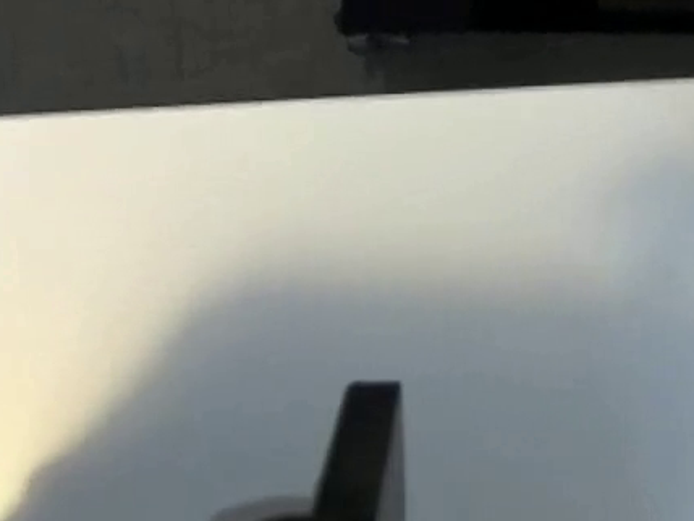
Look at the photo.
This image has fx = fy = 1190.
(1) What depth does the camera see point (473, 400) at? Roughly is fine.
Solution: 52 cm from the camera.
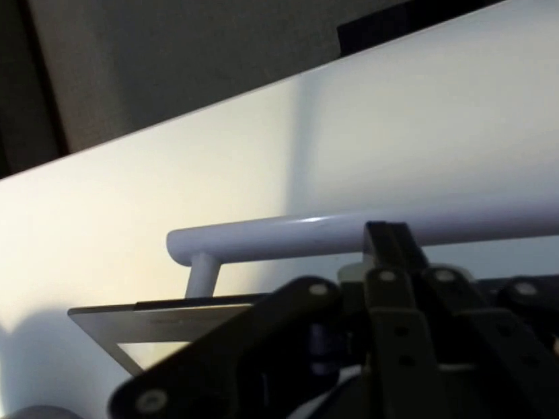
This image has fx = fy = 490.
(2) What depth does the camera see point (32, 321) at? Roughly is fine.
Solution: 44 cm from the camera.
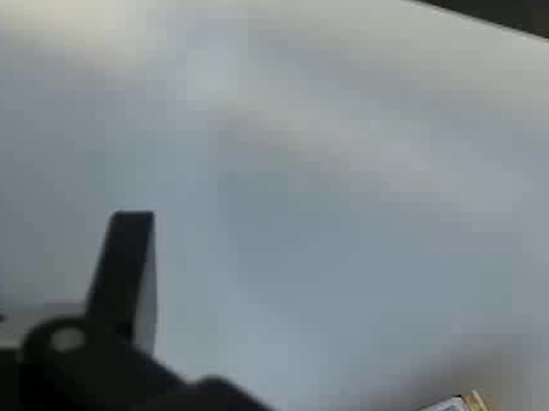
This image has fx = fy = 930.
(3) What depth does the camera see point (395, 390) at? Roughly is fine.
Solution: 58 cm from the camera.
